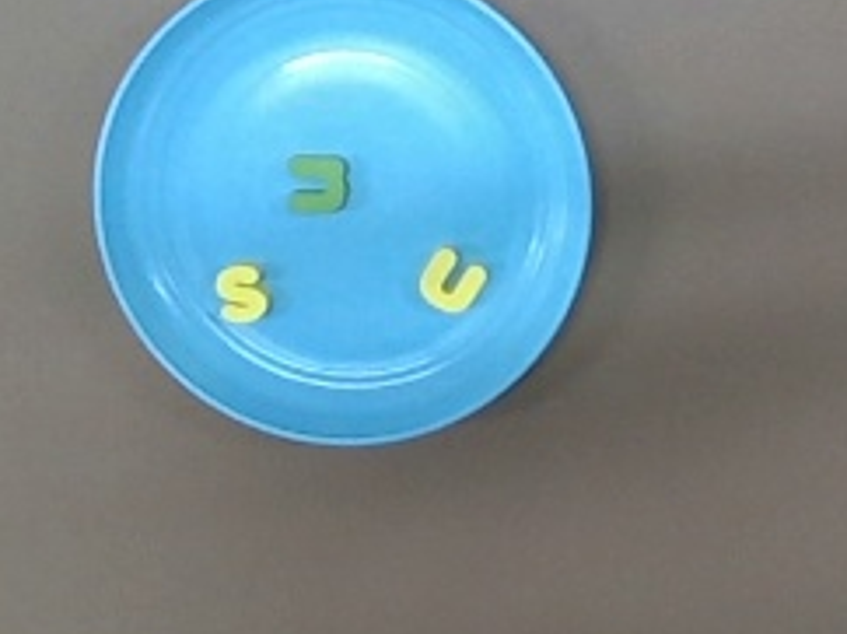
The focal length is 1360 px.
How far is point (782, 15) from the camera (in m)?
0.545
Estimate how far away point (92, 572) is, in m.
0.594
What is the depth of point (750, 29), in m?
0.547
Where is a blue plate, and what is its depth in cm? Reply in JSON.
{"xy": [344, 166], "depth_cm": 55.2}
